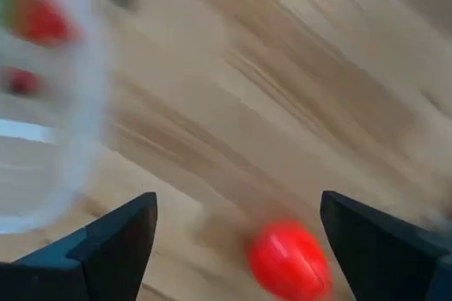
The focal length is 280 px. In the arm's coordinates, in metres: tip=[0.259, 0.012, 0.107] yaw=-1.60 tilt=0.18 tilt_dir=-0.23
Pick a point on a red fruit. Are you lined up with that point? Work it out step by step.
Red fruit: at (290, 262)
Where the gripper would land: (224, 152)
Error right in the image ≈ 0.048 m
Error up in the image ≈ -0.079 m
Image right, in the arm's axes = (cos(yaw), sin(yaw)) = (cos(-1.60), sin(-1.60)) = (-0.029, -1.000)
Image up, in the arm's axes = (-sin(yaw), cos(yaw)) = (1.000, -0.029)
Move = error right · image right + error up · image up = 0.048 · (-0.029, -1.000) + (-0.079) · (1.000, -0.029) = (-0.080, -0.046) m
Target = tip + move = (0.259, 0.012) + (-0.080, -0.046) = (0.179, -0.034) m
Distance to move = √((-0.080)² + (-0.046)²) = 0.092 m
Lined up (within 0.02 m)? 0.092 ≥ 0.02, so no
